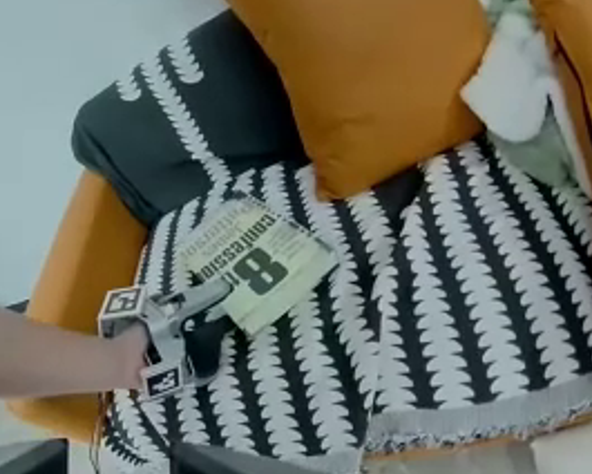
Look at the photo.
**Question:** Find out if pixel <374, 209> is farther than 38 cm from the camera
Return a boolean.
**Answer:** true

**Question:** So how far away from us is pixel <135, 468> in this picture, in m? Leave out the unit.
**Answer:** 0.477

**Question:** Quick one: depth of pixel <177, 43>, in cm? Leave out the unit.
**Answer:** 59.8

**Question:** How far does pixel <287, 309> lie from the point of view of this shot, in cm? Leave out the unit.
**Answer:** 47.4

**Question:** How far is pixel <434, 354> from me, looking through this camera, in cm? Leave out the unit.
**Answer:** 40.9

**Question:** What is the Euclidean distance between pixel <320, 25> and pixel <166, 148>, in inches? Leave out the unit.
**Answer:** 15.2

